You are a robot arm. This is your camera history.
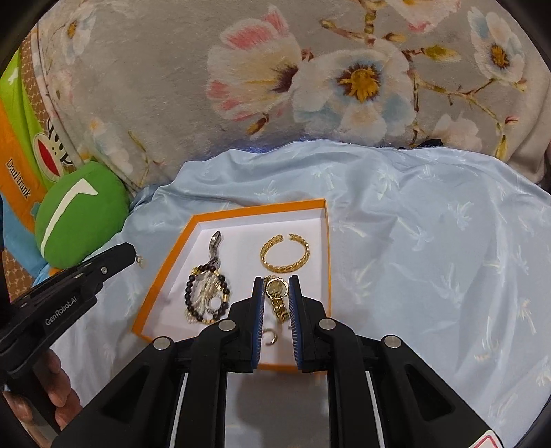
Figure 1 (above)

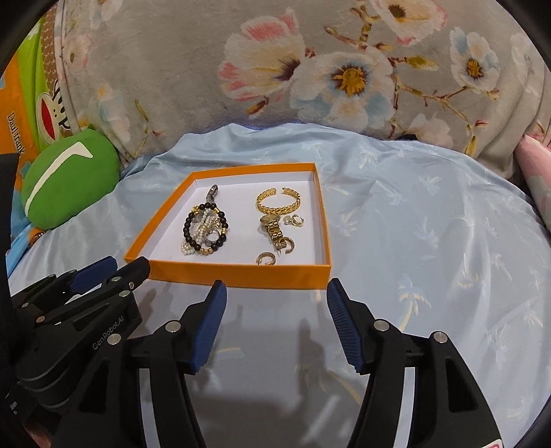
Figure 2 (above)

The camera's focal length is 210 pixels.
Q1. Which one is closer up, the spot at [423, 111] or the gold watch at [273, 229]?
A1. the gold watch at [273, 229]

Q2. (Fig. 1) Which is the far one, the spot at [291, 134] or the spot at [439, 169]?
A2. the spot at [291, 134]

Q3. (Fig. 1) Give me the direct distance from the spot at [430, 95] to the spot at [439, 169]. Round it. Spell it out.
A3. fourteen centimetres

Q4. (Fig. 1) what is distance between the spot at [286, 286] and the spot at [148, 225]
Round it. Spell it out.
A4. thirty-three centimetres

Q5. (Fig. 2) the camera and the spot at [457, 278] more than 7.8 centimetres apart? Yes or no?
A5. yes

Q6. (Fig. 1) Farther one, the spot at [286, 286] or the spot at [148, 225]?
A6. the spot at [148, 225]

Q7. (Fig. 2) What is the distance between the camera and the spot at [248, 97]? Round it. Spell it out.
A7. thirty-seven centimetres

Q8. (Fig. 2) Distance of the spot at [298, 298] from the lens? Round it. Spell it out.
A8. seventeen centimetres

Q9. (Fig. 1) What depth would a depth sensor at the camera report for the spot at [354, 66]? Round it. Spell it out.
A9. twenty-four centimetres

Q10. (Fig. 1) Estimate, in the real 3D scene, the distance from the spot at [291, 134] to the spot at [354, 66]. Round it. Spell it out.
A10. seventeen centimetres

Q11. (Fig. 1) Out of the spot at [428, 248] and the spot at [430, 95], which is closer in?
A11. the spot at [428, 248]

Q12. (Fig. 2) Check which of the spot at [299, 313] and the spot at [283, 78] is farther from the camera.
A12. the spot at [283, 78]

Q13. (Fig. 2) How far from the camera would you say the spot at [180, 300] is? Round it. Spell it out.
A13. eighteen centimetres

